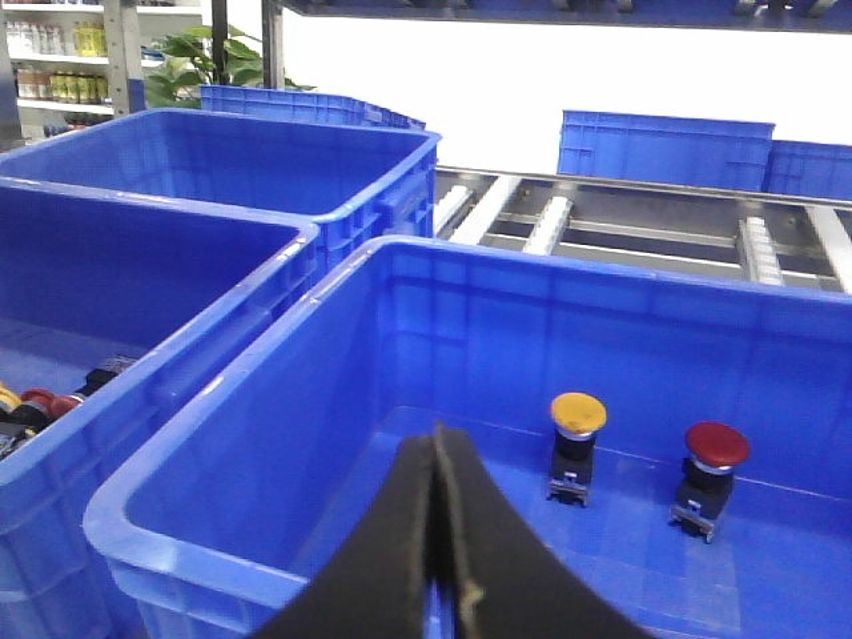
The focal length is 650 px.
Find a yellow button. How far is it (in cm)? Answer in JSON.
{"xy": [578, 416], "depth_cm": 43.4}
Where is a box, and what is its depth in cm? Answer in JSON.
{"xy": [201, 453], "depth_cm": 29.7}
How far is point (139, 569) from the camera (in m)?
0.224
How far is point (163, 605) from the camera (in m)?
0.226
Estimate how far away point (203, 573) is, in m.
0.212
